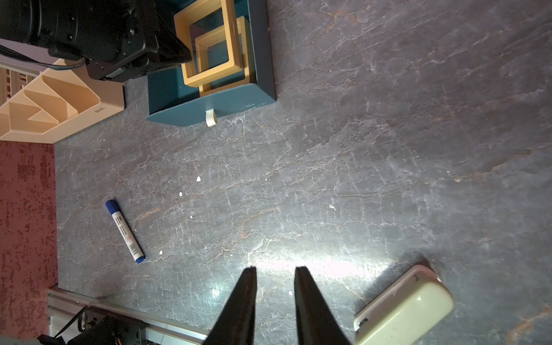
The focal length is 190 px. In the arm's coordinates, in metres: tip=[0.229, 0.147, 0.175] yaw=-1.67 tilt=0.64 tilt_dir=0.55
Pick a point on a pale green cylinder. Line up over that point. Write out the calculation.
Pale green cylinder: at (403, 308)
Going straight down, the gripper lands at: (326, 215)
Gap right in the image ≈ 0.076 m
Gap up in the image ≈ -0.069 m
Image right, in the arm's axes = (cos(yaw), sin(yaw)) = (cos(-1.67), sin(-1.67)) = (-0.099, -0.995)
Image up, in the arm's axes = (-sin(yaw), cos(yaw)) = (0.995, -0.099)
Move = gap right * image right + gap up * image up = 0.076 * (-0.099, -0.995) + (-0.069) * (0.995, -0.099) = (-0.076, -0.069) m
Target = tip + move = (0.229, 0.147) + (-0.076, -0.069) = (0.153, 0.078) m
Length of the move = sqrt((-0.076)^2 + (-0.069)^2) = 0.103 m
Lined up to begin with (within 0.02 m)? 0.103 >= 0.02, so no
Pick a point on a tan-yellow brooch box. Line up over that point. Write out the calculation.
Tan-yellow brooch box: at (214, 76)
Going straight down, the gripper lands at: (326, 215)
Gap right in the image ≈ -0.139 m
Gap up in the image ≈ 0.171 m
Image right, in the arm's axes = (cos(yaw), sin(yaw)) = (cos(-1.67), sin(-1.67)) = (-0.099, -0.995)
Image up, in the arm's axes = (-sin(yaw), cos(yaw)) = (0.995, -0.099)
Move = gap right * image right + gap up * image up = -0.139 * (-0.099, -0.995) + 0.171 * (0.995, -0.099) = (0.184, 0.121) m
Target = tip + move = (0.229, 0.147) + (0.184, 0.121) = (0.413, 0.268) m
Length of the move = sqrt(0.184^2 + 0.121^2) = 0.220 m
Lined up to begin with (within 0.02 m)? 0.220 >= 0.02, so no
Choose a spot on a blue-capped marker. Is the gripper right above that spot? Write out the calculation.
Blue-capped marker: at (125, 232)
Going straight down, the gripper lands at: (326, 215)
Gap right in the image ≈ -0.389 m
Gap up in the image ≈ -0.062 m
Image right, in the arm's axes = (cos(yaw), sin(yaw)) = (cos(-1.67), sin(-1.67)) = (-0.099, -0.995)
Image up, in the arm's axes = (-sin(yaw), cos(yaw)) = (0.995, -0.099)
Move = gap right * image right + gap up * image up = -0.389 * (-0.099, -0.995) + (-0.062) * (0.995, -0.099) = (-0.023, 0.393) m
Target = tip + move = (0.229, 0.147) + (-0.023, 0.393) = (0.206, 0.540) m
Length of the move = sqrt((-0.023)^2 + 0.393^2) = 0.394 m
Lined up (within 0.02 m)? 0.394 >= 0.02, so no
